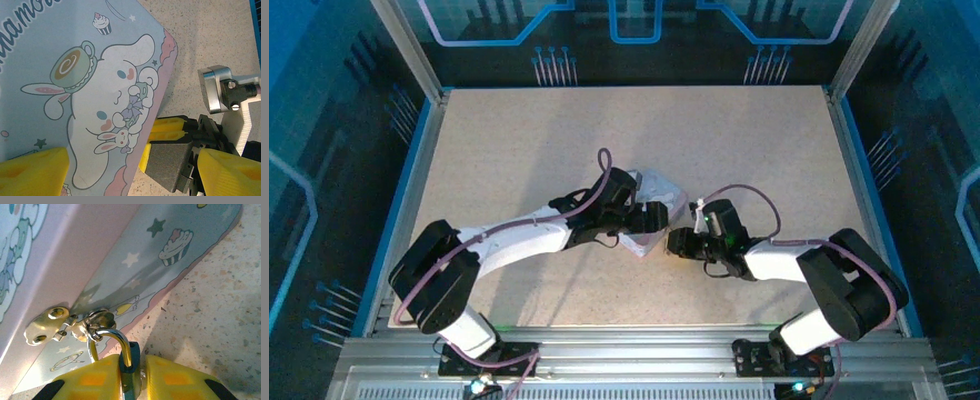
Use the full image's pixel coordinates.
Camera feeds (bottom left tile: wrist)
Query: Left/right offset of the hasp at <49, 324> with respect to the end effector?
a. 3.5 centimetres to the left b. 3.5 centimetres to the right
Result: a
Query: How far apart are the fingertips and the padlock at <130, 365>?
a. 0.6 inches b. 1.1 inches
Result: a
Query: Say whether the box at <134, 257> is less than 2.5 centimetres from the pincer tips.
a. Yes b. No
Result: b
